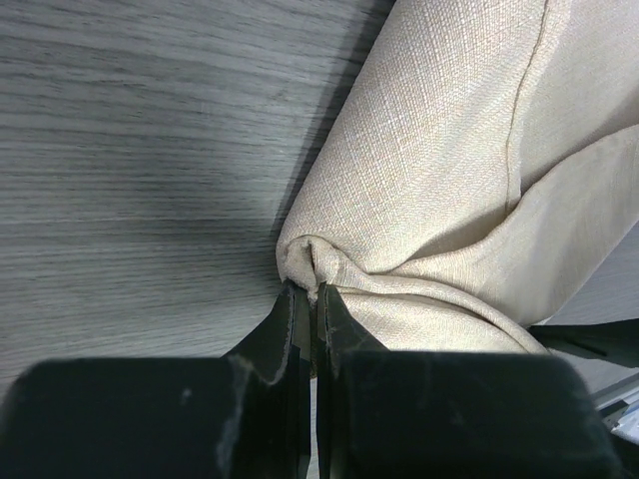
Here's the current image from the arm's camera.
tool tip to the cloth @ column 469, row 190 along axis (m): 0.039
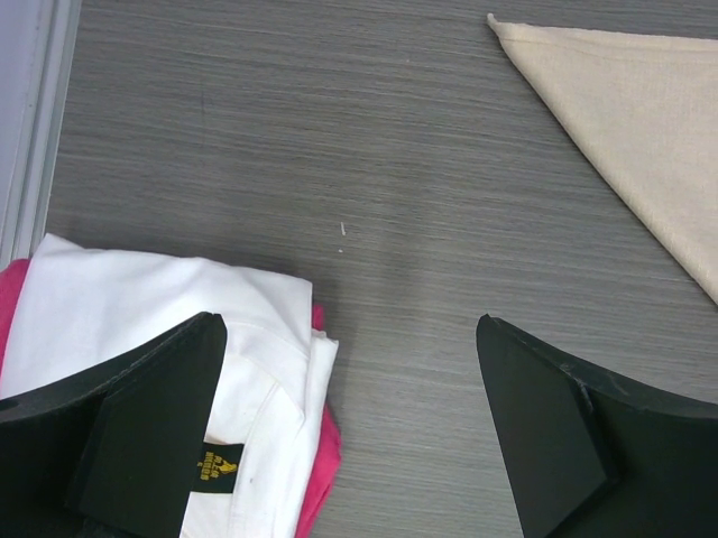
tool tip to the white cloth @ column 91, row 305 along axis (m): 0.095
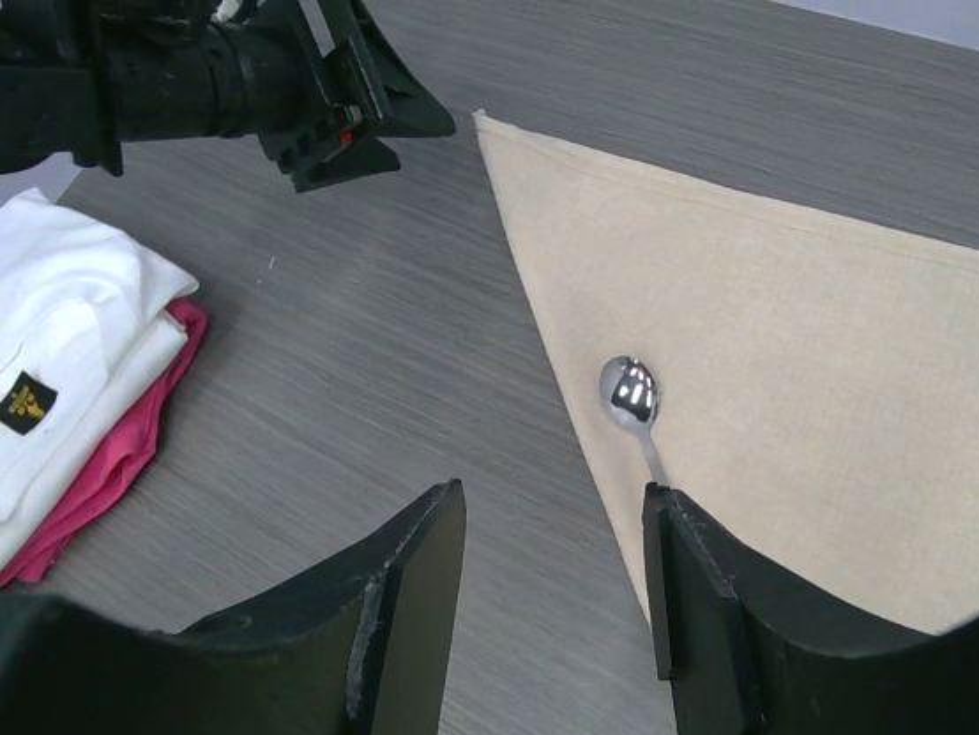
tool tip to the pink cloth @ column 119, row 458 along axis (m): 0.202
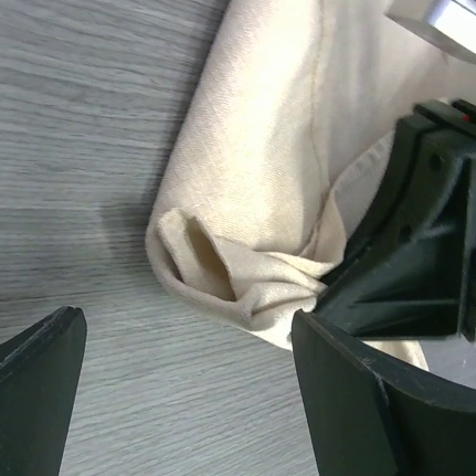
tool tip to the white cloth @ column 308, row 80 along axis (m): 0.134
